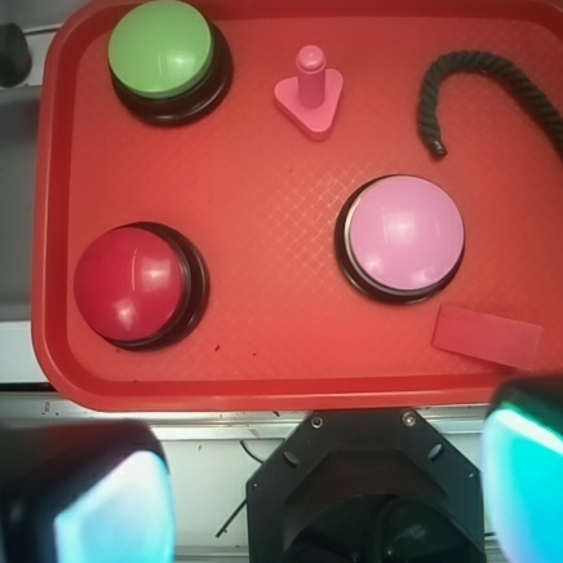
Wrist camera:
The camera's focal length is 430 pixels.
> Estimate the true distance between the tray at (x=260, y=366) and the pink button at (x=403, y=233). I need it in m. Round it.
0.13 m
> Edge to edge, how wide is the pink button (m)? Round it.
0.07 m
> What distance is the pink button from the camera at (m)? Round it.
0.27 m
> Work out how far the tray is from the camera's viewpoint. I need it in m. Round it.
0.29 m
